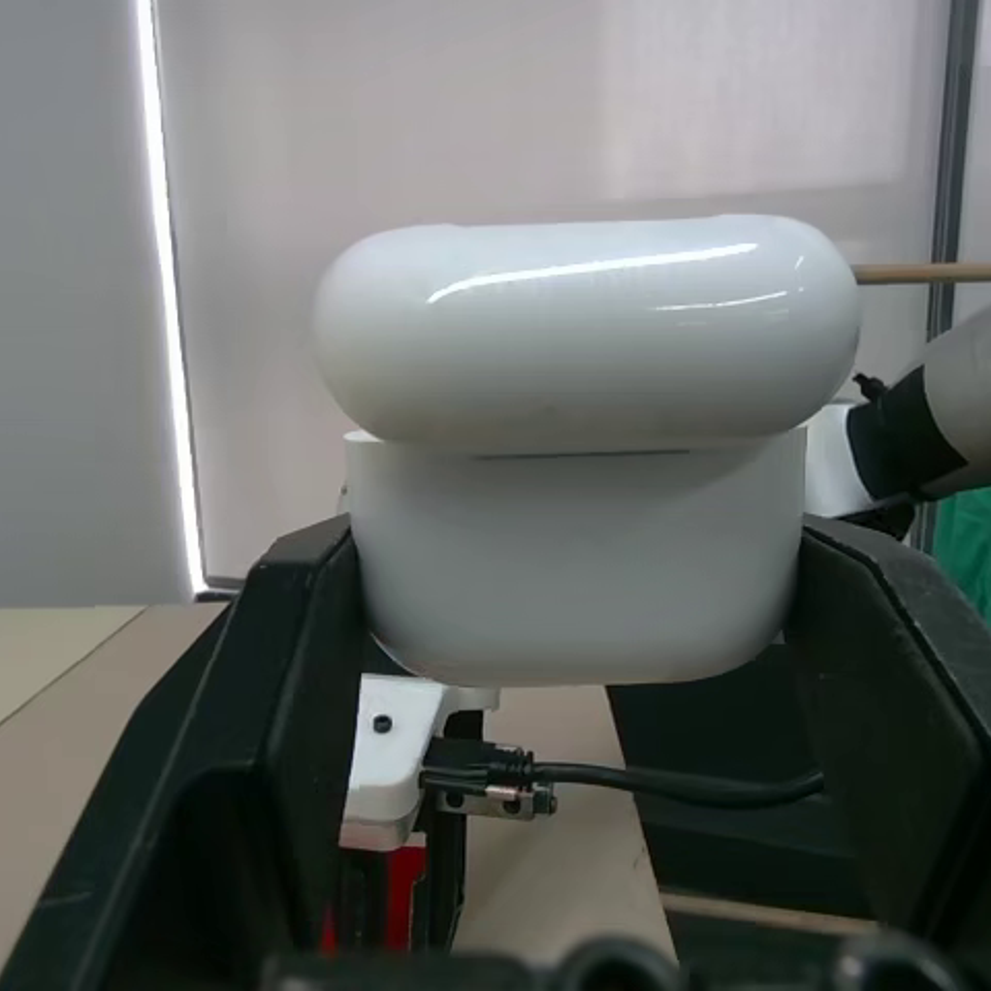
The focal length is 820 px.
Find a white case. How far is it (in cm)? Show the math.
Location: (579, 546)
Endpoints: (360, 561), (796, 557)
Size in pixels = √((796 − 360)² + (561 − 557)²) = 436 px
Real size ≈ 4.8 cm
Depth = focal length × real size / size in pixels = 820 × 4.8 / 436 = 9.0 cm
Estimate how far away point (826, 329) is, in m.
0.07
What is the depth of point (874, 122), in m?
0.97
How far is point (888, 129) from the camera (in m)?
0.98
